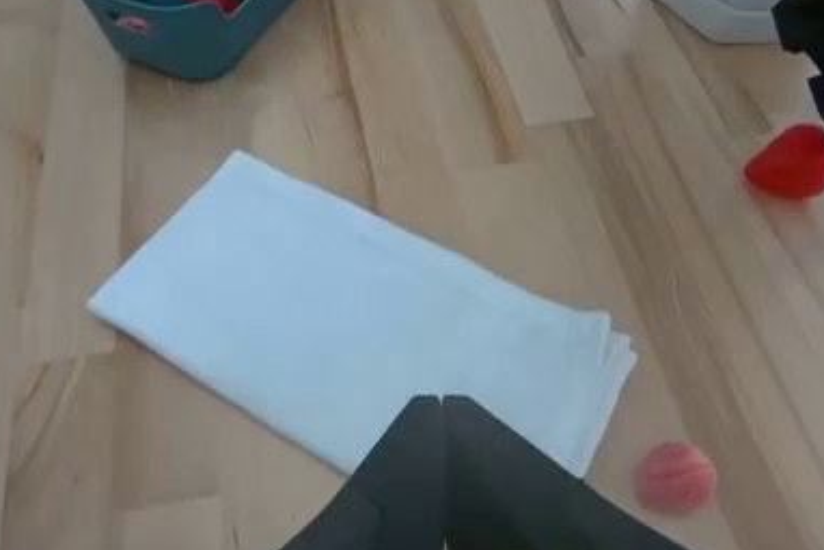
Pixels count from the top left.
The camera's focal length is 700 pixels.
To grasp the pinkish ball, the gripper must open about 1 in.
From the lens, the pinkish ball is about 11 in away.
